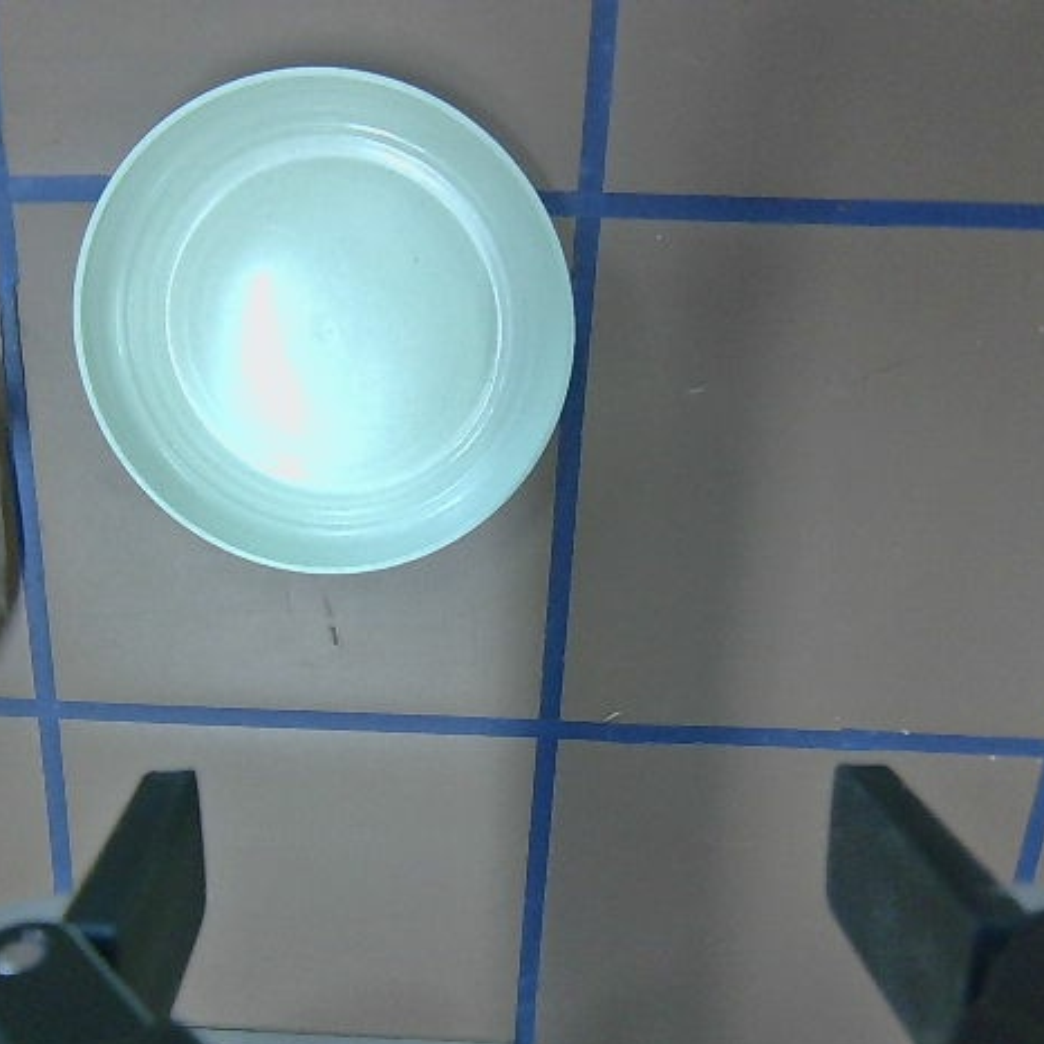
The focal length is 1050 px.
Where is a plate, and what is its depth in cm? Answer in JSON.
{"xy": [323, 314], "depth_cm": 42.6}
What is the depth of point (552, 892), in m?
0.521
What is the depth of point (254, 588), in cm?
47.3
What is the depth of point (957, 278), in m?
0.422
